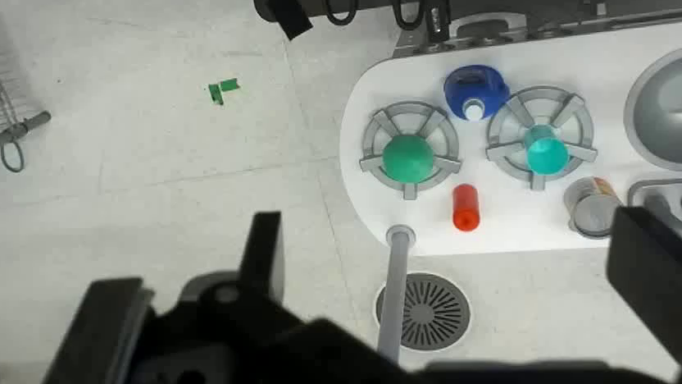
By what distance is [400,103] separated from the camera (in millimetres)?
809

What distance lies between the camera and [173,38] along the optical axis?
1.301 m

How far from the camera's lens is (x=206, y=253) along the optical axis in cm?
154.8

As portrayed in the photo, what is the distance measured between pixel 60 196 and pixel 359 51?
34.36 inches

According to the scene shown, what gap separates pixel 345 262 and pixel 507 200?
0.719 meters

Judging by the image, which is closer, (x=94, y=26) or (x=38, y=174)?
(x=94, y=26)

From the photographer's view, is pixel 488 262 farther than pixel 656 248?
Yes

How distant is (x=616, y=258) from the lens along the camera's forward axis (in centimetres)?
16.0

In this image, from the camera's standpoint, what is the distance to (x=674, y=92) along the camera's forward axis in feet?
2.518

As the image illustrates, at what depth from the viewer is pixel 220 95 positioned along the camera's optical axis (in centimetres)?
134.7

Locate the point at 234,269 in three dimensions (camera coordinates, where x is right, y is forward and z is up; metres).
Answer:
(-0.276, 1.564, -0.200)

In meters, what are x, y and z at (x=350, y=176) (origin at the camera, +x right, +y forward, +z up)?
(0.014, 0.874, 0.024)

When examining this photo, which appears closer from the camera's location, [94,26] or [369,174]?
[369,174]

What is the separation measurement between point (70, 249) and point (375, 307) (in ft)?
2.730

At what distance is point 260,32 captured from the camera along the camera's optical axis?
4.153 ft

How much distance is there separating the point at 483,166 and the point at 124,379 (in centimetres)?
76.8

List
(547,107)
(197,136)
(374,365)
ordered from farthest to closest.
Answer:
(197,136) > (547,107) > (374,365)

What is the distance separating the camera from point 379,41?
4.067ft

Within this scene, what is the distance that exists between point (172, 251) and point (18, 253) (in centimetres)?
47.5

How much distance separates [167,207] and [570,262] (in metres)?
0.977

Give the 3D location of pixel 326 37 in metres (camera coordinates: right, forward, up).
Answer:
(-0.030, 1.251, 0.325)

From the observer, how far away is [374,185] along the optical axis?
0.872m

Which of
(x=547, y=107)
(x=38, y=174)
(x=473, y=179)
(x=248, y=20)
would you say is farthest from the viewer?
(x=38, y=174)
